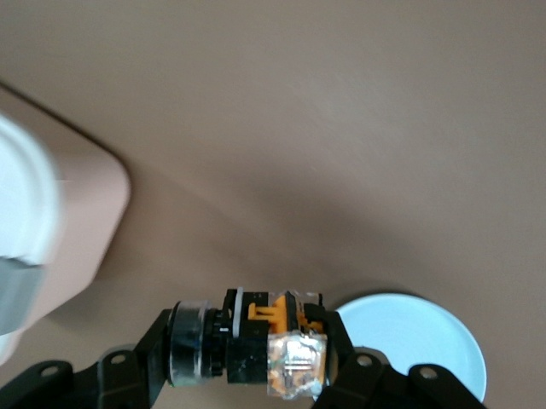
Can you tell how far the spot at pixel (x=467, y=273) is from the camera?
340 mm
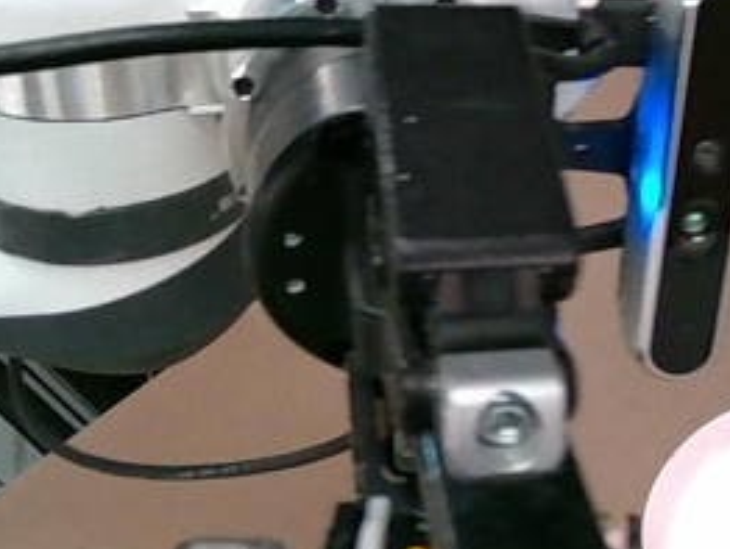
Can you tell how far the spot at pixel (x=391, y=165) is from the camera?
185 mm
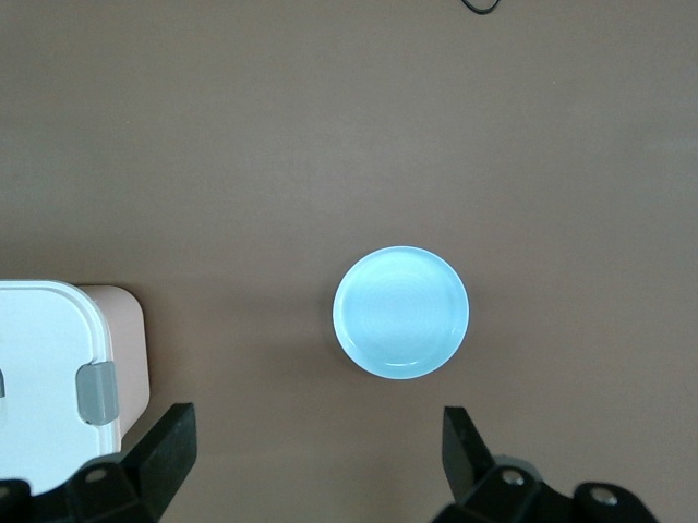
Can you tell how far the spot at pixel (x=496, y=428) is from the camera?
608 mm
